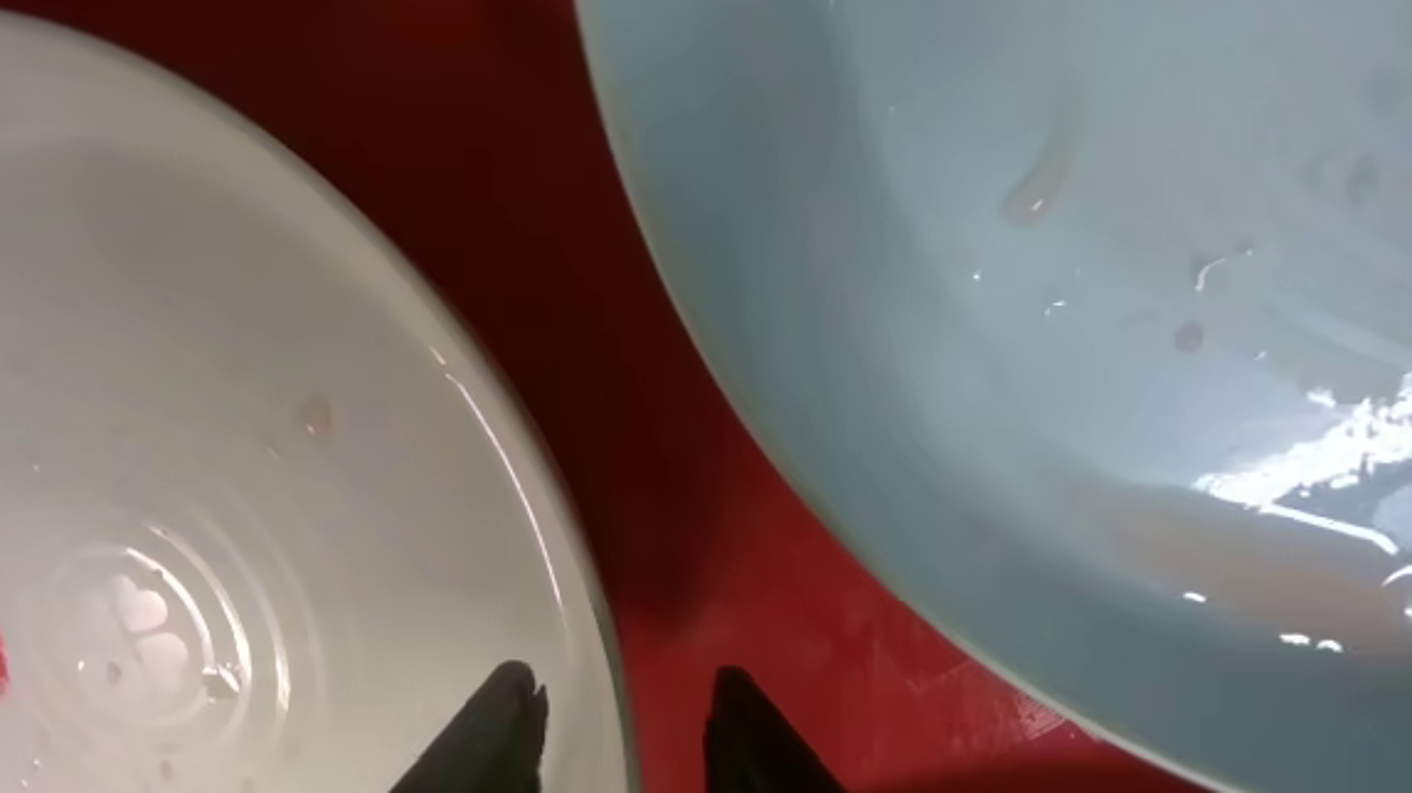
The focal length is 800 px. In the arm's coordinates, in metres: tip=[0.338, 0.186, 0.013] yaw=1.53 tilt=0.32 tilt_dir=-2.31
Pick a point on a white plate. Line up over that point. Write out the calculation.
White plate: at (166, 380)
Spot straight below the gripper: (651, 623)
Error right in the picture ~ -0.075 m
Error up in the picture ~ 0.032 m
Picture right, in the arm's axes = (cos(yaw), sin(yaw)) = (cos(1.53), sin(1.53)) = (0.041, 0.999)
Picture up, in the arm's axes = (-sin(yaw), cos(yaw)) = (-0.999, 0.041)
Move = error right * picture right + error up * picture up = -0.075 * (0.041, 0.999) + 0.032 * (-0.999, 0.041) = (-0.035, -0.074) m
Goal = tip + move = (0.338, 0.186) + (-0.035, -0.074) = (0.303, 0.112) m
Distance to move = sqrt((-0.035)**2 + (-0.074)**2) = 0.082 m
Already lined up (within 0.02 m)? 0.082 >= 0.02, so no
